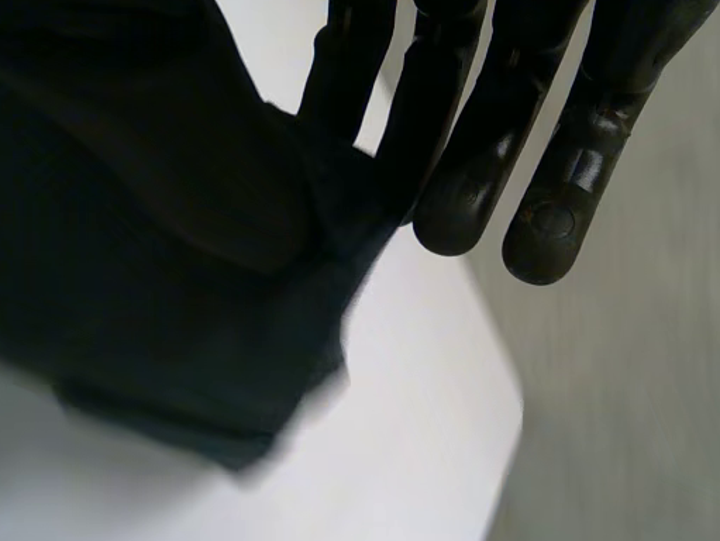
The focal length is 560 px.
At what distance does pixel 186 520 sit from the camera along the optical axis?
241 millimetres

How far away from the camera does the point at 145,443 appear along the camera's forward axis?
23.8 cm

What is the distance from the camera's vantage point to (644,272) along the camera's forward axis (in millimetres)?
597

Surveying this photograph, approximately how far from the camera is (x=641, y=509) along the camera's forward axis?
2.165 ft

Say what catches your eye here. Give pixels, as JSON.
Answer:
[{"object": "dark garment", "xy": [107, 258]}]

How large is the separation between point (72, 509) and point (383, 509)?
206mm

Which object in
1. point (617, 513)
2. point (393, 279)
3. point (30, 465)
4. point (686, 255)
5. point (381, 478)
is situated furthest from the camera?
point (617, 513)

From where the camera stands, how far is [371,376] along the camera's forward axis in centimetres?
40.1

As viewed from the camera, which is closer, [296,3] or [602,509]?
[296,3]

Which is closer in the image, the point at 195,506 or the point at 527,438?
the point at 195,506

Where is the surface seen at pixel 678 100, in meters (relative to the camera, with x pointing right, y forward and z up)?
(0.319, 0.545, 0.170)

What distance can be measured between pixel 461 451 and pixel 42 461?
35.2 centimetres

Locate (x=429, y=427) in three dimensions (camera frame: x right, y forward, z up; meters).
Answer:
(0.055, 0.444, -0.126)

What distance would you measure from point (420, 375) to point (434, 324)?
78mm

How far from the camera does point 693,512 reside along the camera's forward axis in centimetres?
63.4

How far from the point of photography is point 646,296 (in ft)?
1.974

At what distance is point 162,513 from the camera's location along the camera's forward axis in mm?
233

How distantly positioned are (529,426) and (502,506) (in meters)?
0.130
